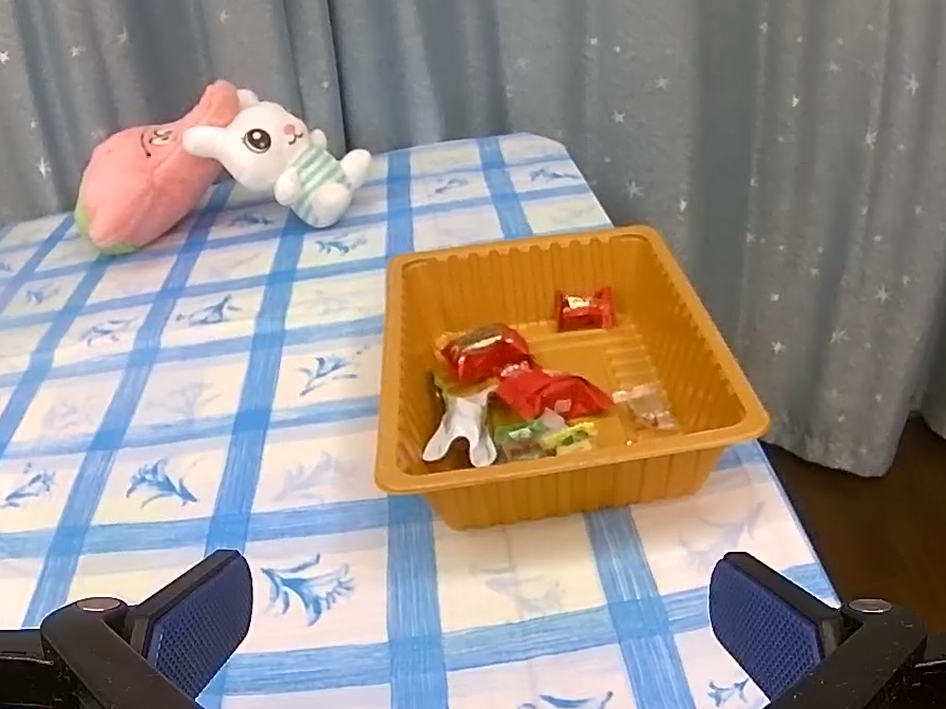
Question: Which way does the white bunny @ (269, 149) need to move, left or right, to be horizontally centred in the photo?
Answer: right

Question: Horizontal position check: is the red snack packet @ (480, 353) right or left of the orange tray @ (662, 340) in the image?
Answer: left

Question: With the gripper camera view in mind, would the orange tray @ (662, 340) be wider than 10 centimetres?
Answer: yes

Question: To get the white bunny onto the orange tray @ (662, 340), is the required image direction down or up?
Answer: down

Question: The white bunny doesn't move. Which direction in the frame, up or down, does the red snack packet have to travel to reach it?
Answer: up

